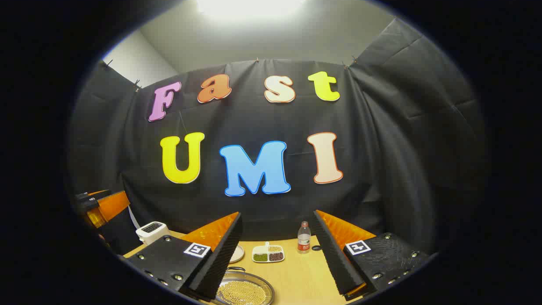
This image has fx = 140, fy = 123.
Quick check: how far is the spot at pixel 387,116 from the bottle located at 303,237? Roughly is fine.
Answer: approximately 841 millimetres
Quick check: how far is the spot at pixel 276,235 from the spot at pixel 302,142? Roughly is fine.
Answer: approximately 608 millimetres
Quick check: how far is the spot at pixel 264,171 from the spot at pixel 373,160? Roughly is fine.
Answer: approximately 630 millimetres
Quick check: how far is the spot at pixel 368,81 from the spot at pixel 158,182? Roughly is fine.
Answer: approximately 1486 millimetres
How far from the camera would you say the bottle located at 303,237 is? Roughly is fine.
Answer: approximately 520 millimetres
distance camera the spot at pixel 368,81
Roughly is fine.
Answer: approximately 615 millimetres
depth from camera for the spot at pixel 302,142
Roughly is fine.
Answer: approximately 705 millimetres
